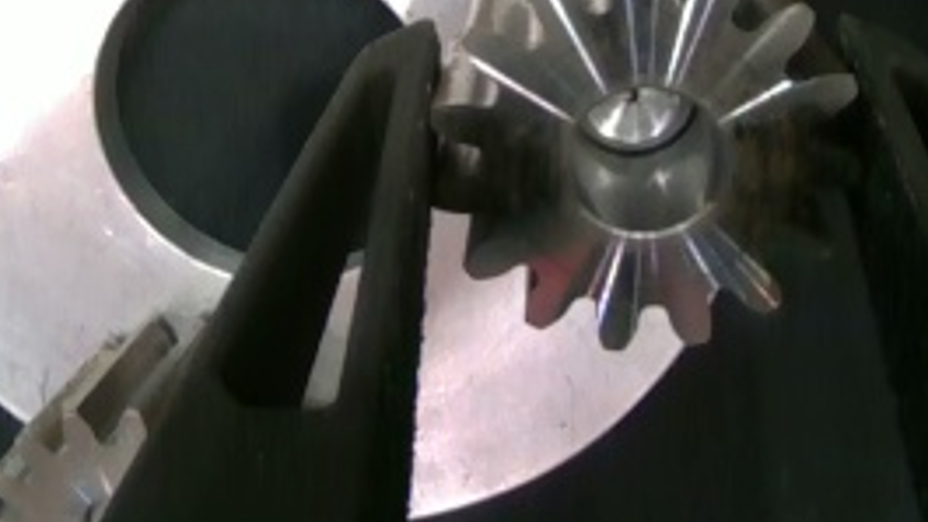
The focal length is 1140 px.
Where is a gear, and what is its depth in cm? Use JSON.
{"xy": [625, 110], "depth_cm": 10.7}
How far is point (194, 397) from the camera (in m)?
0.076
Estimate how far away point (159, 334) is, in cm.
16.8
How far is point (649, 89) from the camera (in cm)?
10.6
